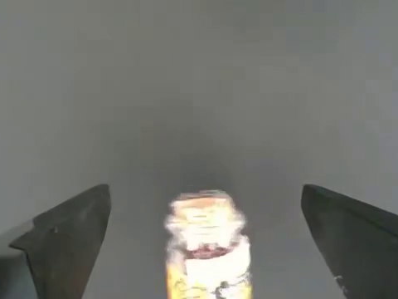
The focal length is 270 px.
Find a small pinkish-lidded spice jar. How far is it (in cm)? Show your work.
Location: (206, 242)
Edges: (167, 245), (250, 244)
Apparent size = √((250 - 167)² + (245 - 244)²) = 83 px
Real size ≈ 3.6 cm
Depth = focal length × real size / apparent size = 270 × 3.6 / 83 = 11.7 cm
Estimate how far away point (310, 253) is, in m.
0.151
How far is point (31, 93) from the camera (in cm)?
15.1
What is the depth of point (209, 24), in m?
0.143
